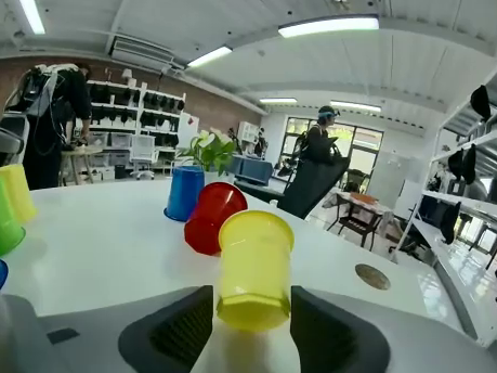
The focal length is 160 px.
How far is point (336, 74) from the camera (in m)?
2.587
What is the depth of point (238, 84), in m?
4.260
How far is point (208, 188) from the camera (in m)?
0.219
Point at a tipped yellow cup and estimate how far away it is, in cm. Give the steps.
Pixel: (256, 255)
Edge pixels: (253, 331), (257, 210)
Size in pixels = sqrt((257 - 253)**2 + (331 - 210)**2) = 121 px
Physical size ~ 9.0 cm
Depth = focal length * physical size / size in pixels = 160 * 9.0 / 121 = 11.9 cm
